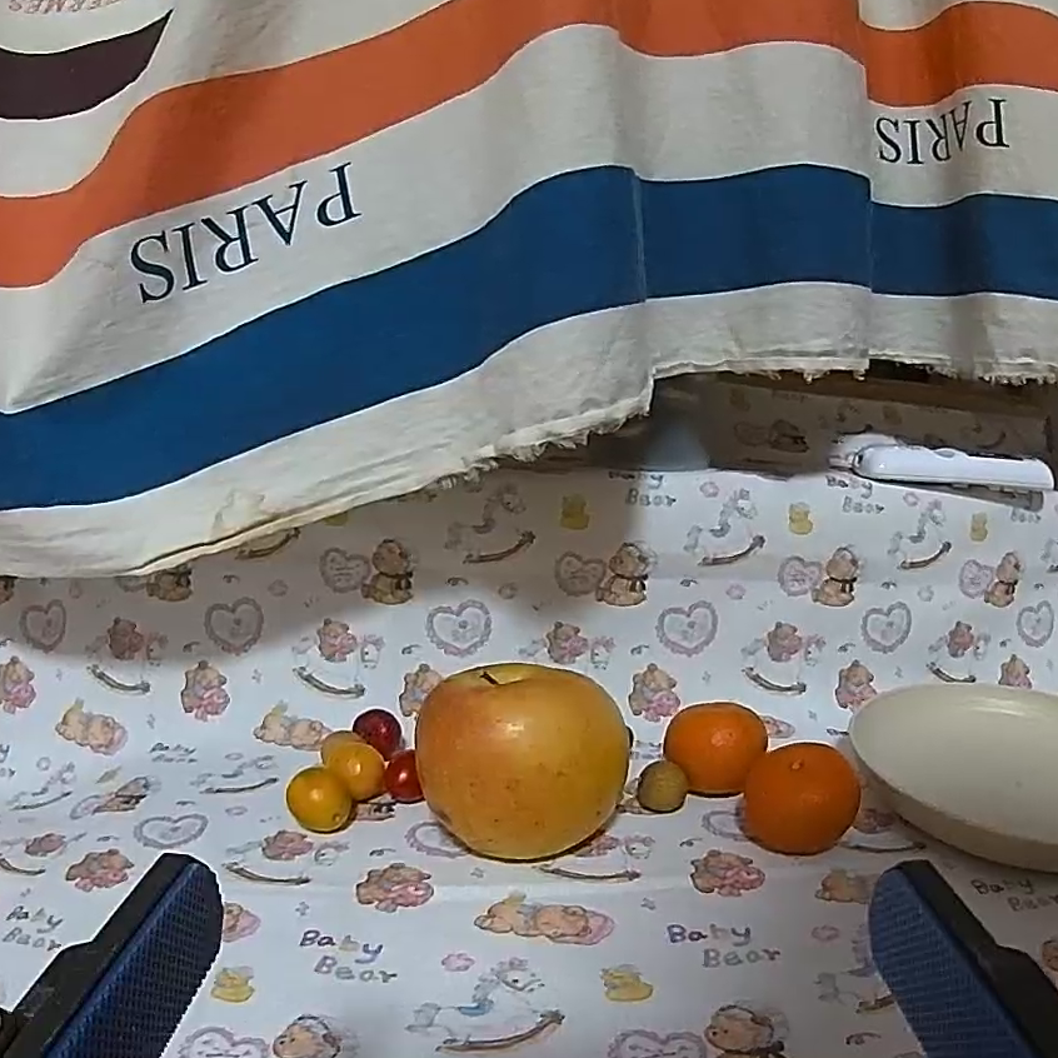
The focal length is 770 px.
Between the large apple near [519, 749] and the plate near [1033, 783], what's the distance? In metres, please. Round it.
approx. 0.27 m

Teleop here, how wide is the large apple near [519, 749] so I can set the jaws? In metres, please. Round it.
approx. 0.09 m

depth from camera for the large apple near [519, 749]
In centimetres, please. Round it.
approx. 29 cm

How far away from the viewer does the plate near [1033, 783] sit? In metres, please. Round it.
approx. 0.34 m

